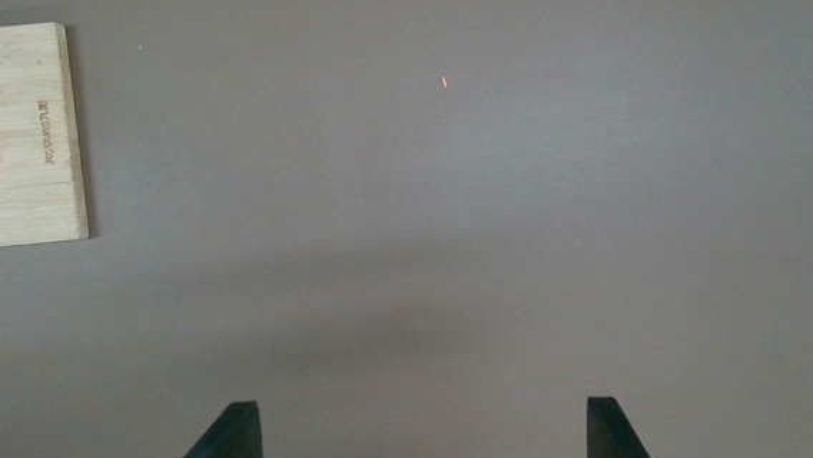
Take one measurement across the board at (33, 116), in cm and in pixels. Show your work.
Real size: about 23.4 cm
Edge pixels: (25, 26), (44, 241)
Apparent size = sqrt((44 - 25)^2 + (241 - 26)^2) = 216 px
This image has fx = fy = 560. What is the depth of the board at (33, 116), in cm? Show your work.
Depth = focal length * real size / apparent size = 560 * 23.4 / 216 = 60.7 cm
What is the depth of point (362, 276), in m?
0.614
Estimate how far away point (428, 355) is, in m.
0.615
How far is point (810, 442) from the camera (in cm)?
61.3
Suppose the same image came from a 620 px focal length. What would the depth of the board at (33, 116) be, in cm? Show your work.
Depth = focal length * real size / apparent size = 620 * 23.4 / 216 = 67.2 cm
